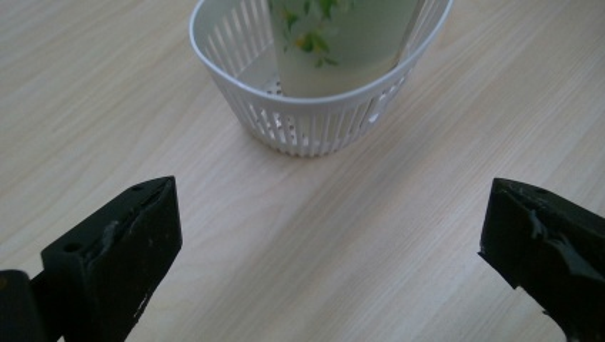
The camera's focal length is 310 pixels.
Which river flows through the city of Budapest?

The Danube flows through Budapest.

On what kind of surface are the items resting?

A light wood-grain surface

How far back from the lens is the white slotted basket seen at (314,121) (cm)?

17.8 cm.

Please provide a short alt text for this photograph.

An open black gripper faces a pale slotted basket containing a pale green item with a leafy print.

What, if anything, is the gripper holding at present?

Nothing

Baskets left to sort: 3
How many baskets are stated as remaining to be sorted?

3 baskets

